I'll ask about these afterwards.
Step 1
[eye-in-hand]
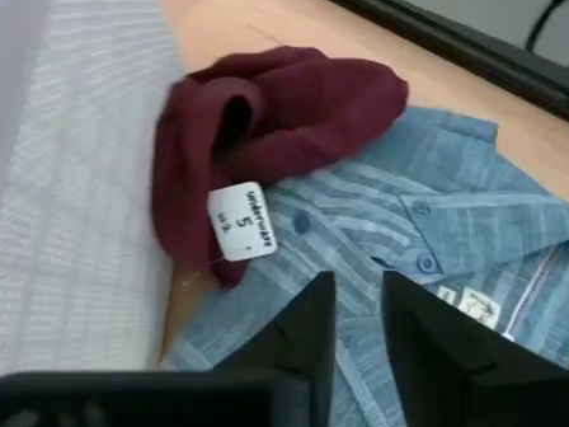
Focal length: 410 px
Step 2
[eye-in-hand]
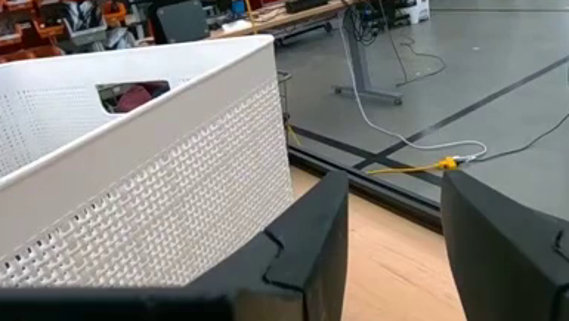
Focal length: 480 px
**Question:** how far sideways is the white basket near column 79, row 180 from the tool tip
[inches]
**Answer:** 4.2 in to the left

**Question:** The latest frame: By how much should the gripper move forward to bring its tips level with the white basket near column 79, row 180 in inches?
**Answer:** 2.3 in

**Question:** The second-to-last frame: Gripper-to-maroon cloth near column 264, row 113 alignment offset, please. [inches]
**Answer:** 1.9 in to the left, 0.8 in up

